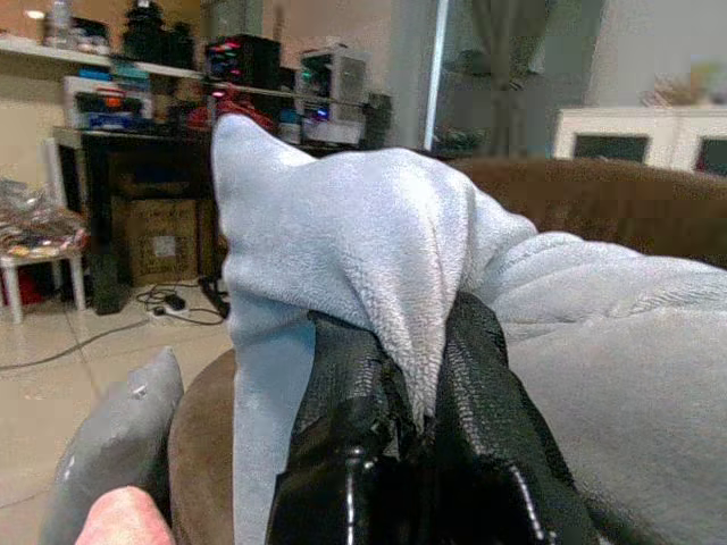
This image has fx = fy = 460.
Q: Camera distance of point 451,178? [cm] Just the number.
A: 10.0
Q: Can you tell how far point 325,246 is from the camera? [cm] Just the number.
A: 8.4
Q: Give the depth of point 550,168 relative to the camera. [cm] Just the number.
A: 80.4
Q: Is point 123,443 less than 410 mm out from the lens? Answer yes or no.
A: No
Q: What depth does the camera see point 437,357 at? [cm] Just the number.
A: 6.7
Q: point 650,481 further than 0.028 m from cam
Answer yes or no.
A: Yes
